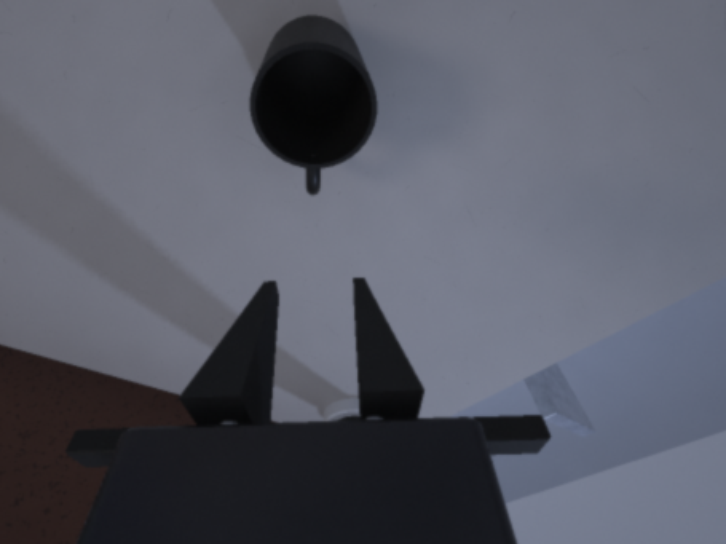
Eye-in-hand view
Of the two, point <683, 21> and point <484, 252>, which one is farther back?
1) point <683, 21> 2) point <484, 252>
2
Of the two, point <91, 356> and the mug at <313, 96>, which one is farther back?
1) the mug at <313, 96> 2) point <91, 356>
2
Of the two, point <284, 410> and point <329, 169>, which one is farther back?
1) point <329, 169> 2) point <284, 410>
2
Of the two, point <171, 417> and point <583, 0>, which one is farther back?
1) point <583, 0> 2) point <171, 417>
2
How far are point <171, 417> and the mug at <313, 96> from each other?
1) 0.331 m 2) 0.523 m
2
Point <329, 169> to point <91, 356>, how far?
1) 0.402 m 2) 0.876 m
1
Can you estimate how far point <284, 410> is from point <683, 21>?
1) 5.572 m 2) 1.306 m 3) 2.698 m 4) 0.632 m
4
Any idea how far point <583, 0> is from point <484, 252>?
1) 0.135 m 2) 0.225 m
2
